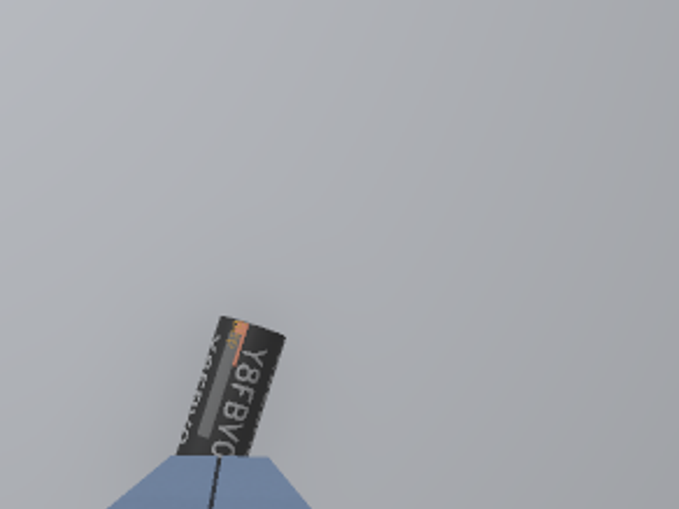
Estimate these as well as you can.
viewer distance to the battery at (231, 389) (centimeters): 29
direct distance the surface at (410, 219)–the battery at (231, 389) (centimeters): 8
the surface at (315, 382) depth estimate (centimeters): 32
